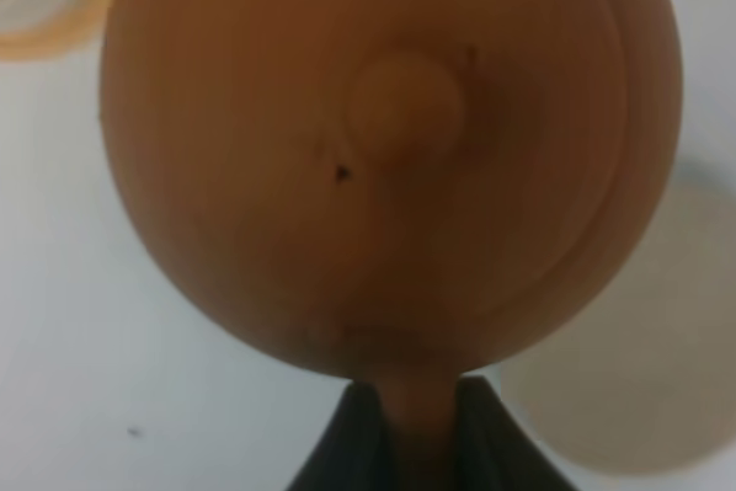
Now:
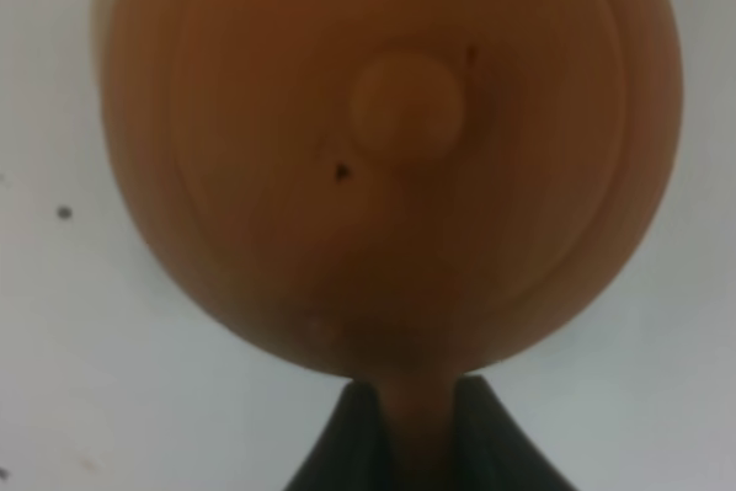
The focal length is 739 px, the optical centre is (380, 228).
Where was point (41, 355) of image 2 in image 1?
hidden
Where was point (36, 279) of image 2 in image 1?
hidden
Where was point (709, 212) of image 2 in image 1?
out of view
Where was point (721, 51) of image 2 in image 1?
out of view
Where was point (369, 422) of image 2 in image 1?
on the gripper
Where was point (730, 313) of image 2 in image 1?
out of view
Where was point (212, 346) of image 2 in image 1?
hidden
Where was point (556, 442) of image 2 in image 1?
out of view
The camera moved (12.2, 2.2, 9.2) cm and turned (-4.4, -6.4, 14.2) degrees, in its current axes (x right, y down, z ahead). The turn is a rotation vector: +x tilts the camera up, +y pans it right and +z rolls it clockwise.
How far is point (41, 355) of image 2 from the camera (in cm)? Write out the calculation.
In image 1: hidden, so can't triangulate
Depth ≈ 17.3 cm
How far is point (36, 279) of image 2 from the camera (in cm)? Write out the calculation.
In image 1: hidden, so can't triangulate
Depth ≈ 17.0 cm
